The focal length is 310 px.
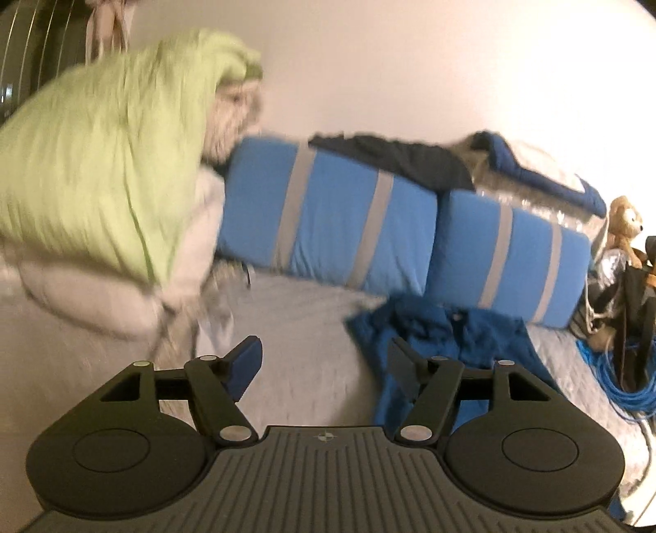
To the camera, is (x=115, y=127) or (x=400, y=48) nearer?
(x=115, y=127)

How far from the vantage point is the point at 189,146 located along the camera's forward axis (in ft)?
1.241

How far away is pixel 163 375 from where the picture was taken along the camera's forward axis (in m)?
0.086

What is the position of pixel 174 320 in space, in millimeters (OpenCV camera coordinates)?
(-271, 84, 490)

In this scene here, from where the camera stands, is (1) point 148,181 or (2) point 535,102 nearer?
(1) point 148,181

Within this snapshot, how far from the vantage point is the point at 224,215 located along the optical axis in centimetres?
63.3

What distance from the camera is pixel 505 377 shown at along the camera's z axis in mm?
78

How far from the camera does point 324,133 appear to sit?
2.909 feet

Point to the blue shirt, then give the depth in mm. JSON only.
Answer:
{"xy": [442, 340], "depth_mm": 560}

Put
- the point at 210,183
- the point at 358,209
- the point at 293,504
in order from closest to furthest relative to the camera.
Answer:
1. the point at 293,504
2. the point at 210,183
3. the point at 358,209

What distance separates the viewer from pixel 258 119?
851 mm

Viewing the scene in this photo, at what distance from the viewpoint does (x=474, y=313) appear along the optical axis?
2.188 ft

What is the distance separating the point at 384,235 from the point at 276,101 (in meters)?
0.570

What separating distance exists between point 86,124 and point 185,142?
0.507 feet

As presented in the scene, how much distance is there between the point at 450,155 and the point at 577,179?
43.7 cm

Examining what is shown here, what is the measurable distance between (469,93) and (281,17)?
64.8 centimetres

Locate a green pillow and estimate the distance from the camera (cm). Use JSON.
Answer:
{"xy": [102, 172], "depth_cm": 27.8}

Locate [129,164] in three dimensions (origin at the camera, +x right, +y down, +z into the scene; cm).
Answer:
(-25.3, -14.0, 31.1)

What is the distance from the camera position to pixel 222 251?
0.658m
